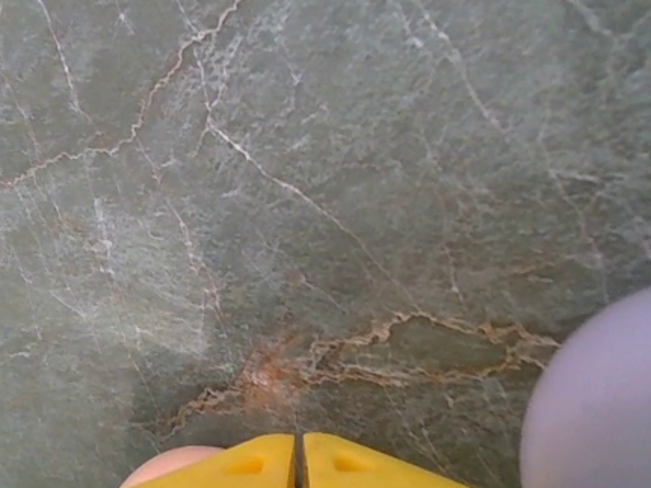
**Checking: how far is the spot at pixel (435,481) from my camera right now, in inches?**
I'd estimate 2.9 in.

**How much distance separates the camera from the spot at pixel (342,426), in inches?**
Roughly 3.9 in from the viewpoint.

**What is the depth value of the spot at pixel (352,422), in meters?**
It's about 0.097 m away.

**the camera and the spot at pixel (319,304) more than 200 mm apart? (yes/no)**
no

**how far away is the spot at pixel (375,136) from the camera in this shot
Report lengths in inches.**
The spot at pixel (375,136) sits about 3.1 in away.

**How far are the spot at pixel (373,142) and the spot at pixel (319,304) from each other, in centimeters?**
Roughly 2.7 cm in a straight line.

